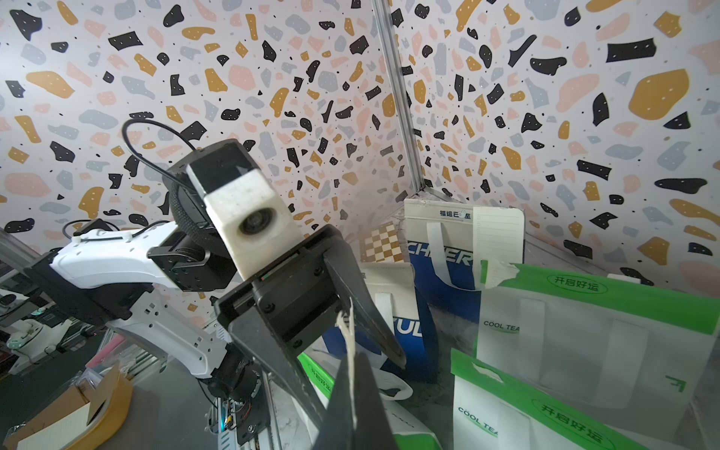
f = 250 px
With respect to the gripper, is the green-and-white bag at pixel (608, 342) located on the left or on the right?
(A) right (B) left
(A)
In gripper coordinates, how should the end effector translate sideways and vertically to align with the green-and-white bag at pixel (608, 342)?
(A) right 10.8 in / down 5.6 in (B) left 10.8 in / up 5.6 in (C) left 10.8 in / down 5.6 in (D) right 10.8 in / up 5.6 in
(A)
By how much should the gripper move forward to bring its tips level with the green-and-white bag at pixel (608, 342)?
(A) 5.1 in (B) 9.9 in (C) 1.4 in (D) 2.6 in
(A)
